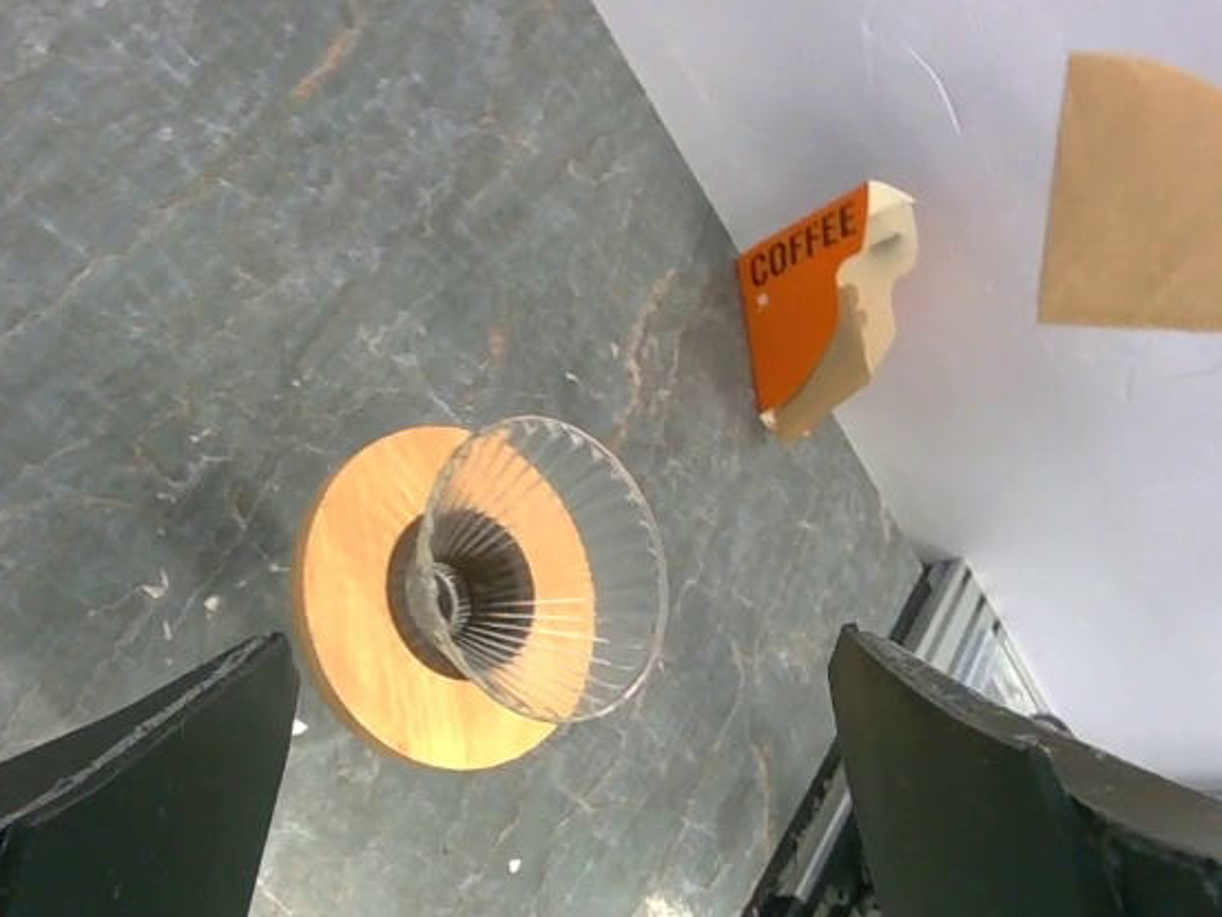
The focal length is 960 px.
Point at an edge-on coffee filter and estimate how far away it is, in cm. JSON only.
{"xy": [1194, 222], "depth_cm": 39.8}
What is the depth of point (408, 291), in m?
0.529
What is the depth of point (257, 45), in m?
0.498
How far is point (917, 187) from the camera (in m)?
0.701
